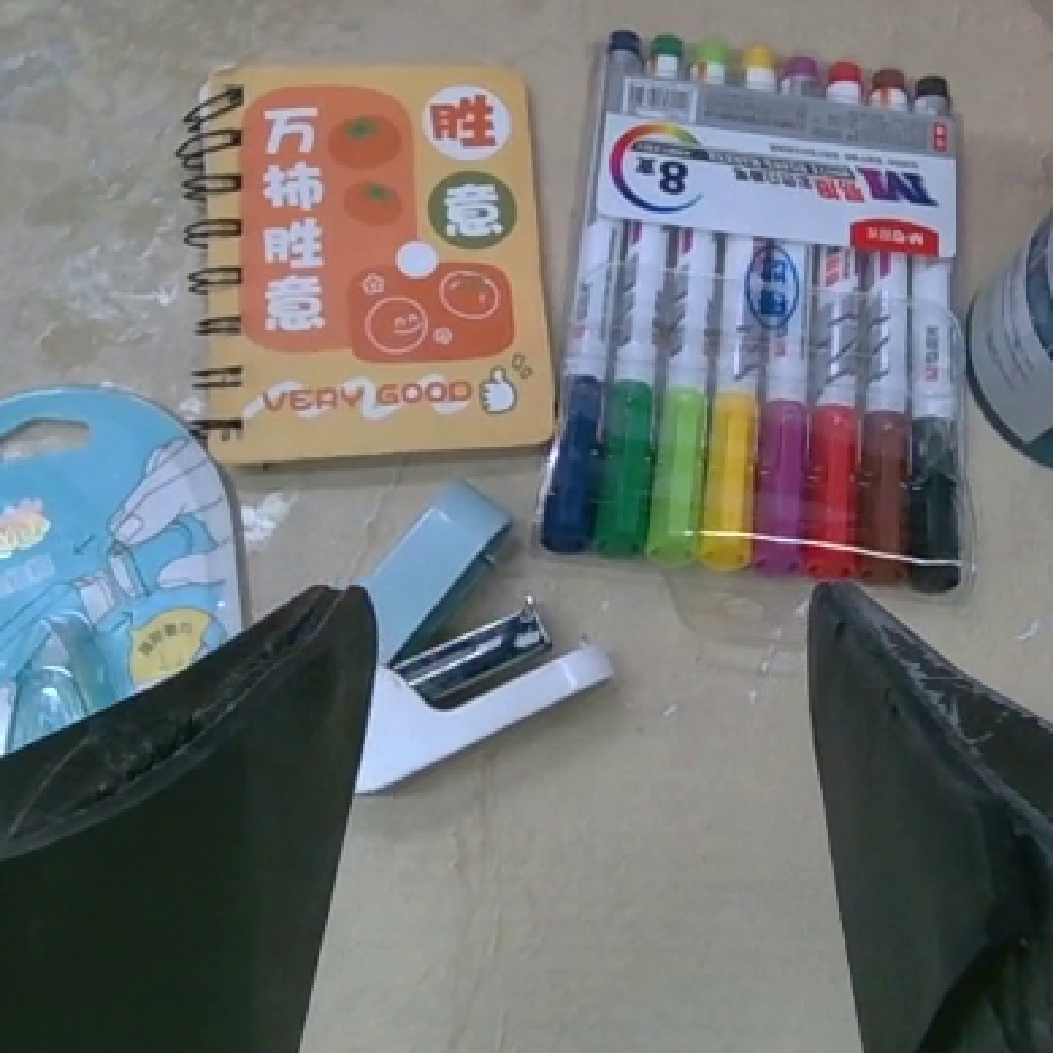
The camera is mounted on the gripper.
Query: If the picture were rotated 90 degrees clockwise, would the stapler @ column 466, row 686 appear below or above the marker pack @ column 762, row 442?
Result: Above
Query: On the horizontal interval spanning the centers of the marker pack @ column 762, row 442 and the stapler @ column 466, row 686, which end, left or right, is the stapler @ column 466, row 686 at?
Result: Left
